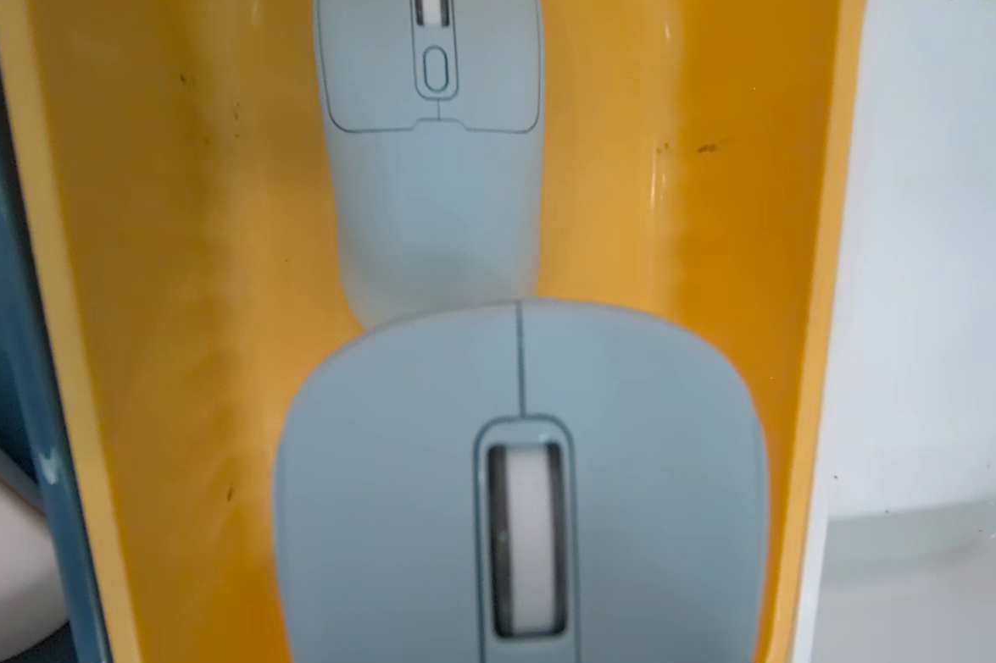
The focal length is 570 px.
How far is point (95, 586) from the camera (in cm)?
11.8
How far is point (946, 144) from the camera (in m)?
0.200
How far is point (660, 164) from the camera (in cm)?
18.1
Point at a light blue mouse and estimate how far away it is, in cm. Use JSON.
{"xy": [428, 19], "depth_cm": 13.2}
